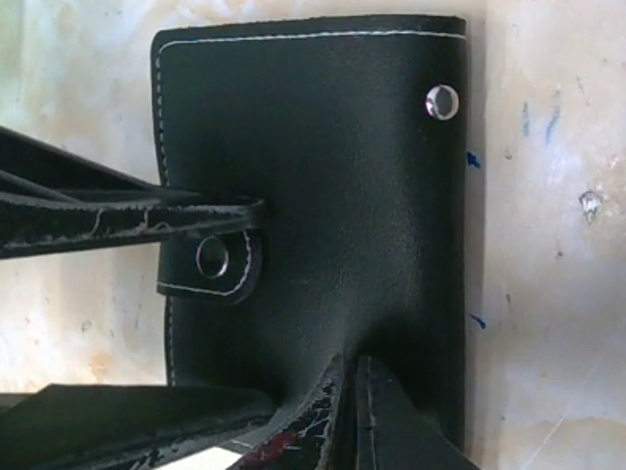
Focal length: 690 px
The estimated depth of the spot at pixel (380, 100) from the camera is 13.7 cm.
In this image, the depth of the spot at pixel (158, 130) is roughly 17.7 cm.
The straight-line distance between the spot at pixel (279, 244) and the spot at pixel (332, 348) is 2.6 cm.
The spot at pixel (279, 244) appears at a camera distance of 15.6 cm.
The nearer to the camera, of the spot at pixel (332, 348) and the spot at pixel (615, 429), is the spot at pixel (615, 429).
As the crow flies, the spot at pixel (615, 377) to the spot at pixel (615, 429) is 1.1 cm.
